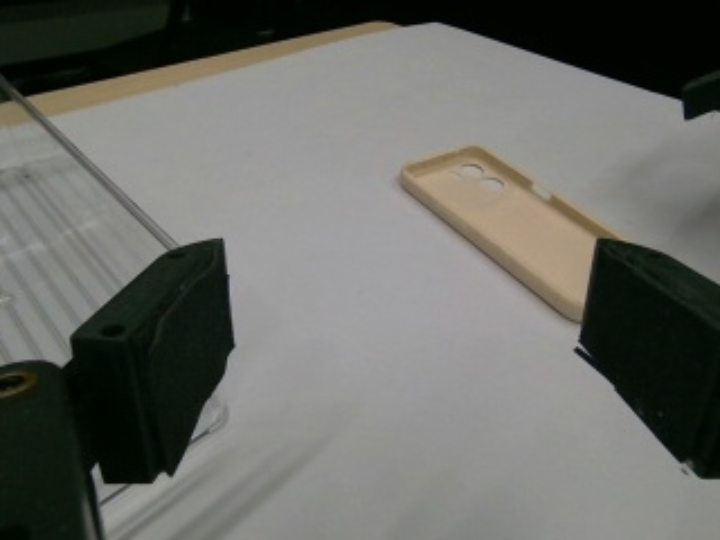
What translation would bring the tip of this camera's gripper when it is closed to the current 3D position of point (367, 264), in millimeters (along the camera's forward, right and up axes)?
(175, -4, -1)

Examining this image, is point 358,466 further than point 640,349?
Yes

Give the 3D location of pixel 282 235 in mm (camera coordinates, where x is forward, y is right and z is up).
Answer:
(297, -46, 21)

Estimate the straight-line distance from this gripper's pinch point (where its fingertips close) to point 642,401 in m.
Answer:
0.055

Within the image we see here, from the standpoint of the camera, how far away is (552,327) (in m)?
0.255

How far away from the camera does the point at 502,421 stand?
0.211m

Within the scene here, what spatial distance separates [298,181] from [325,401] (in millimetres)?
179

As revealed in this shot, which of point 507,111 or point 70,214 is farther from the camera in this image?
point 507,111

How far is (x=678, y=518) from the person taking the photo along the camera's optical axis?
184 mm

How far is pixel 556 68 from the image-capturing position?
0.566 meters

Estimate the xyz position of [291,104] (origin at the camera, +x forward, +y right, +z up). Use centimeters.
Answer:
(43.3, -6.0, 14.6)

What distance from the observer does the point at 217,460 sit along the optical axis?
191mm

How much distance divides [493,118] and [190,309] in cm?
42.1

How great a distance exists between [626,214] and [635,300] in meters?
0.297

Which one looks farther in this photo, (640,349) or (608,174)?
(608,174)

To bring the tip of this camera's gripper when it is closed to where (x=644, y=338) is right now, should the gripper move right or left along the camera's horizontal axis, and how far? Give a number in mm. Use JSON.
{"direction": "right", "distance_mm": 41}

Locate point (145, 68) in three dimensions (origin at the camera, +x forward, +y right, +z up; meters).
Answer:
(1.012, -0.440, 0.413)

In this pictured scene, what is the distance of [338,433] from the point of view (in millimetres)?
202

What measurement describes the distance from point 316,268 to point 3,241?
17.3 centimetres

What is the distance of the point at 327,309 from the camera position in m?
0.254

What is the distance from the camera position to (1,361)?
8.54 inches

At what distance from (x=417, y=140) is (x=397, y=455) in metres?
0.275

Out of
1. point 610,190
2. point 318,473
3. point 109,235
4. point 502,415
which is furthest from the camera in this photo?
point 610,190

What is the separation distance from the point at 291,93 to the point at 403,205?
195mm

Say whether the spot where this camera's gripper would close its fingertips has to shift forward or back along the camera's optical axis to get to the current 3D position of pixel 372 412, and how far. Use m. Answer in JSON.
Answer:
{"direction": "forward", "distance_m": 0.103}

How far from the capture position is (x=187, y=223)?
298 millimetres

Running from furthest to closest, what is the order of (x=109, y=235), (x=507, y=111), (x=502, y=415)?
(x=507, y=111)
(x=109, y=235)
(x=502, y=415)
